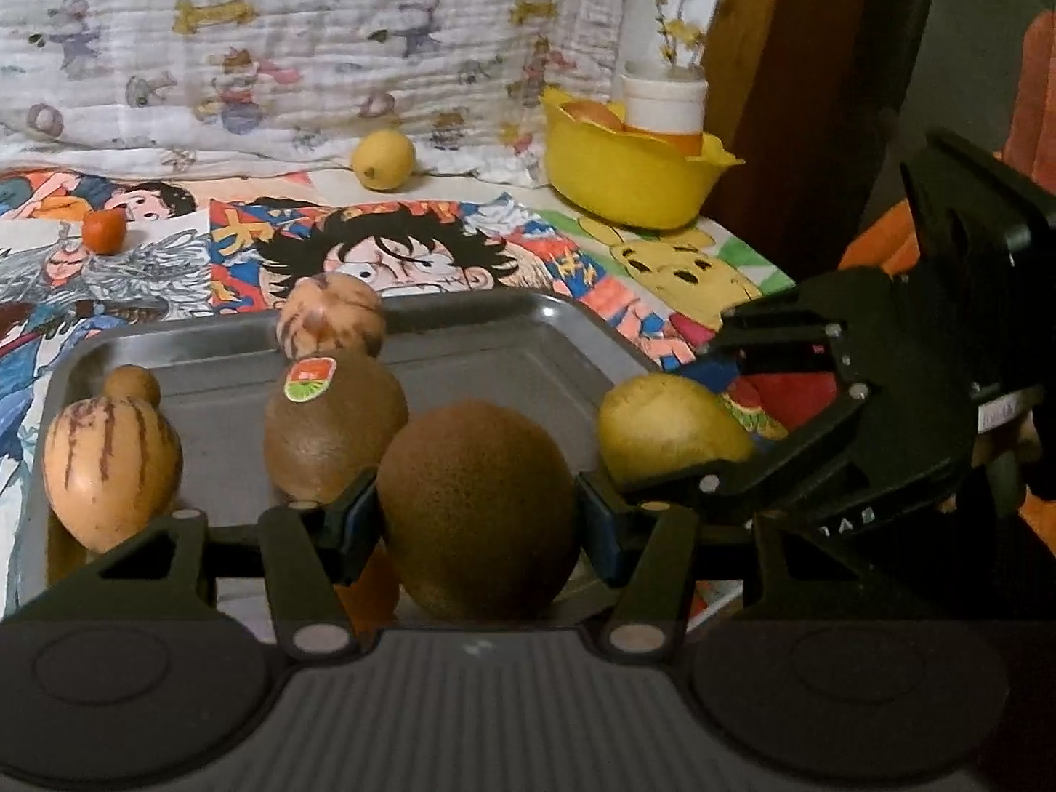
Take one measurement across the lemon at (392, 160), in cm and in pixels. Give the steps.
Actual size: about 5.9 cm
Edge pixels: (350, 160), (416, 160)
Size in the image = 416 - 350 = 66 px
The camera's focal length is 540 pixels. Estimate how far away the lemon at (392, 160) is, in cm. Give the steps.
Depth = focal length * actual size / size in the image = 540 * 5.9 / 66 = 48.3 cm
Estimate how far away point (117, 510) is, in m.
0.14
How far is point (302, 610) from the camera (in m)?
0.06
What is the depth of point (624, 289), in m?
0.36
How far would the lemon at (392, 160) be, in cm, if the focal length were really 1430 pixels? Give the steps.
Depth = focal length * actual size / size in the image = 1430 * 5.9 / 66 = 127.8 cm
